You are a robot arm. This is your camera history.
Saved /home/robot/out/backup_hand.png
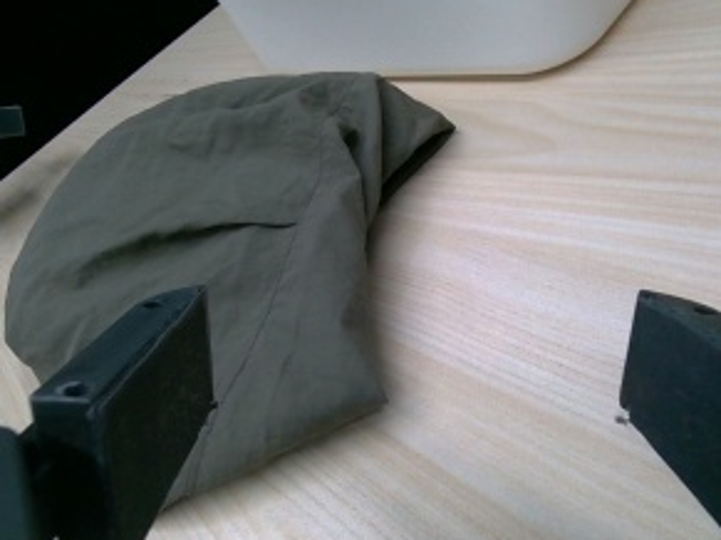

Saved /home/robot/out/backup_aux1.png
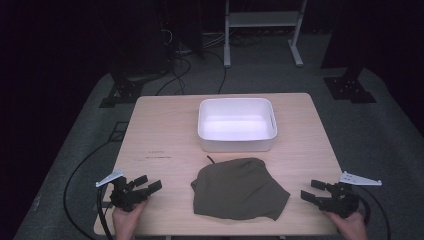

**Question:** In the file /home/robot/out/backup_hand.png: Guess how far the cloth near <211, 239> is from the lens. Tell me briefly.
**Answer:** Depth: 21.4 centimetres.

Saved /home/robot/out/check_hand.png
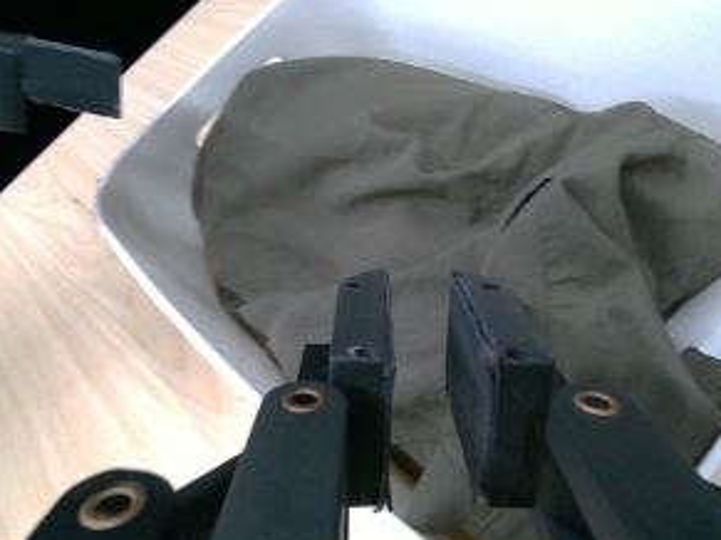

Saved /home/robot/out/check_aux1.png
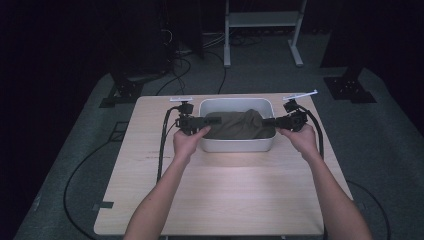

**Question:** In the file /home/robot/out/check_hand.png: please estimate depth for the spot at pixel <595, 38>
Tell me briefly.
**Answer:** About 22.5 centimetres.

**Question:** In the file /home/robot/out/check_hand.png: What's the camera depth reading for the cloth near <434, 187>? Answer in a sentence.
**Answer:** I'd estimate 21.4 centimetres.

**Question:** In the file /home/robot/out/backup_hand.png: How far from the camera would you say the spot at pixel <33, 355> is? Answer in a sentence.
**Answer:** Its depth is about 23.8 centimetres.

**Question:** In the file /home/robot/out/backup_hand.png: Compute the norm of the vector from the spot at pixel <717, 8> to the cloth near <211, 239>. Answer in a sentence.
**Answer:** I get 23.3 centimetres.

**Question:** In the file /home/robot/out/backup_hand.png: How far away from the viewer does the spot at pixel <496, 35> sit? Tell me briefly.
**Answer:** Approximately 24.1 centimetres.

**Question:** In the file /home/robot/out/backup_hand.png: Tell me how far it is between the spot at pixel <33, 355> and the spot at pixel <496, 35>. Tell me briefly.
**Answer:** 25.1 centimetres or so.

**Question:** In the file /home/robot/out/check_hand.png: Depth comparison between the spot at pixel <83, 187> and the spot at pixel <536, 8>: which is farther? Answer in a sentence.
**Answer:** The spot at pixel <83, 187> is farther.

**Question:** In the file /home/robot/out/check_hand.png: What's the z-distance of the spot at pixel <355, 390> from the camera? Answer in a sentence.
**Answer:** It's roughly 7.3 centimetres from the lens.

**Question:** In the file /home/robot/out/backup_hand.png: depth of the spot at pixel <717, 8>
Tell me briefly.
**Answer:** 22.7 centimetres.

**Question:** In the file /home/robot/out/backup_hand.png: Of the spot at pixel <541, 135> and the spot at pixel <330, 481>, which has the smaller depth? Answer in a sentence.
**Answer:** Pretty sure it's the spot at pixel <330, 481>.

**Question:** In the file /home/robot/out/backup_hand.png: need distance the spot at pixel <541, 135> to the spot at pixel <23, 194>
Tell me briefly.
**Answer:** Around 48.6 centimetres.

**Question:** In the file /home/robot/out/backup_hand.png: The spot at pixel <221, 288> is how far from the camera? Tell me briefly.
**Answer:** Somewhere near 19.9 centimetres.

